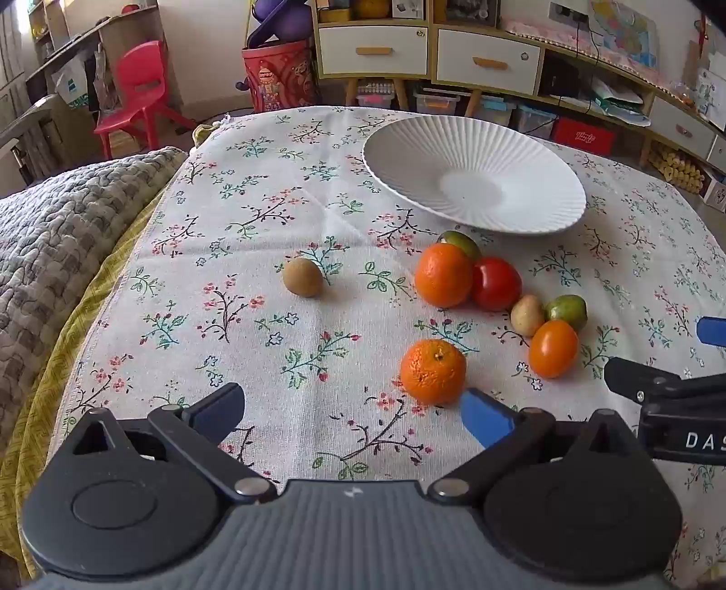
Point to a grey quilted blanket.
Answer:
(59,236)

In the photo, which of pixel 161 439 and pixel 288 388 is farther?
pixel 288 388

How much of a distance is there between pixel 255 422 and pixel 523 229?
8.40 inches

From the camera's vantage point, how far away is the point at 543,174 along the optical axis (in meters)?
0.285

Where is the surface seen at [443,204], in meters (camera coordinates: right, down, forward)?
(0.077, -0.090, 0.272)

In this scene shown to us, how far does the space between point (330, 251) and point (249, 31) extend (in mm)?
1268

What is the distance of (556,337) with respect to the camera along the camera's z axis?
0.179 metres

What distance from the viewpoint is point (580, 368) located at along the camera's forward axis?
189mm

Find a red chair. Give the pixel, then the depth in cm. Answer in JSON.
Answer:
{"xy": [136, 91], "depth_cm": 96.9}

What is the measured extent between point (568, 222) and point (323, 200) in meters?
0.214

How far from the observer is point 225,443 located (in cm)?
17.2

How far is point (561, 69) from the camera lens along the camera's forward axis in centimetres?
81.8

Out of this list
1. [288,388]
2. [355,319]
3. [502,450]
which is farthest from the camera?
[355,319]

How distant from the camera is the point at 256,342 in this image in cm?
21.4

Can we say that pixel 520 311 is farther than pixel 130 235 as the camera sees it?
No

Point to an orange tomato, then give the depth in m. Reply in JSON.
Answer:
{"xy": [552, 348], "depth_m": 0.178}

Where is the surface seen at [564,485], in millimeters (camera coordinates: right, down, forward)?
(42, 35, 52)

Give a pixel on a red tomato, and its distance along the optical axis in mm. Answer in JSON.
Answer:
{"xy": [496, 284], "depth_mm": 206}

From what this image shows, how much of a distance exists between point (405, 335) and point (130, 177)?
1.203ft

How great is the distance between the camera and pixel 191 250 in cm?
26.7

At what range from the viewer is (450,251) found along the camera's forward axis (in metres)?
0.208

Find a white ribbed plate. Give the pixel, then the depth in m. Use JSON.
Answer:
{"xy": [522, 150], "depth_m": 0.307}
